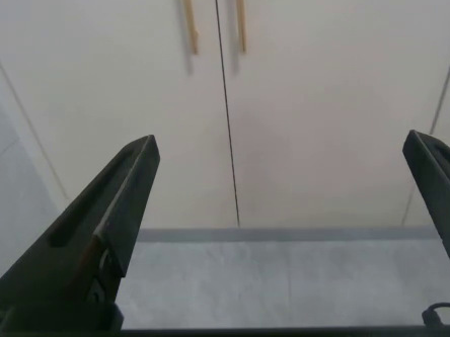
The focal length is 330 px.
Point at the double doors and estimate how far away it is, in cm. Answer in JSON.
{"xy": [341, 104], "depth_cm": 65.2}
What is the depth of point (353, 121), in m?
0.68
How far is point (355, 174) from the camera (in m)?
0.76
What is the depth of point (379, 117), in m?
0.67
